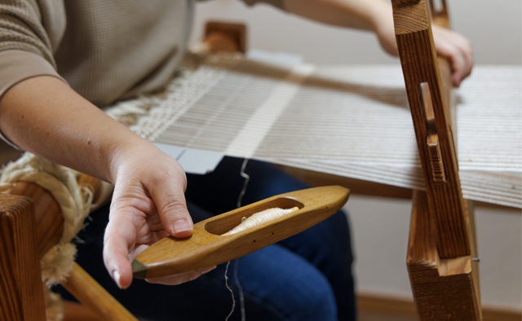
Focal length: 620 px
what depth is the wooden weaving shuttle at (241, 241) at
The wooden weaving shuttle at (241, 241) sits about 66.8 centimeters away.
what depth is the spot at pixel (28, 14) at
The spot at pixel (28, 14) sits about 88.5 centimeters away.
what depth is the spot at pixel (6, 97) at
The spot at pixel (6, 97) sits about 83.1 centimeters away.
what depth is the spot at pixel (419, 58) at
The spot at pixel (419, 58) sits about 70.9 centimeters away.
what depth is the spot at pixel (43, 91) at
The spot at pixel (43, 91) sits about 83.0 centimeters away.
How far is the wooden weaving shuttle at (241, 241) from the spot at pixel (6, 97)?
They're about 39.9 centimeters apart.
